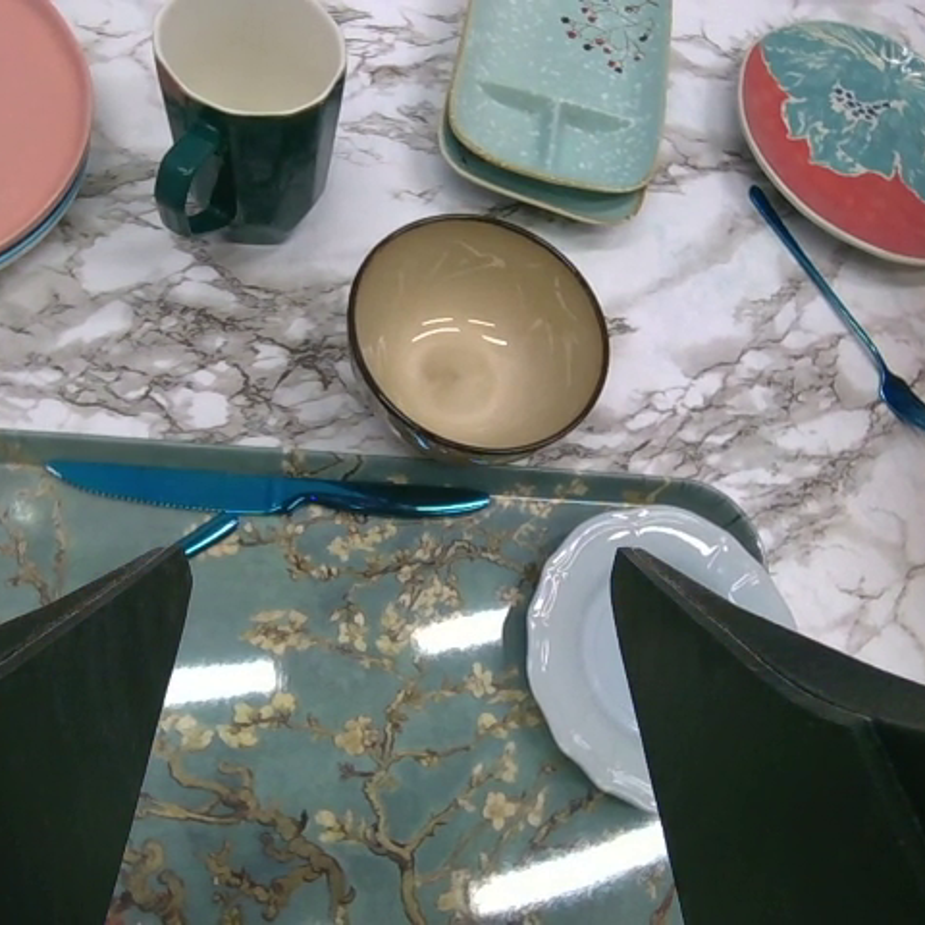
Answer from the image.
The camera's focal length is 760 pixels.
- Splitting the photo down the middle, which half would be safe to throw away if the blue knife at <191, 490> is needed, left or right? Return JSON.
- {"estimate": "right"}
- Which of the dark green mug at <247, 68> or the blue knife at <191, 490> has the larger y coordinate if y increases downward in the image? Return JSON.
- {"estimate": "the blue knife"}
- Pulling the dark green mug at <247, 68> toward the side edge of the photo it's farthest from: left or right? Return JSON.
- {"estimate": "right"}
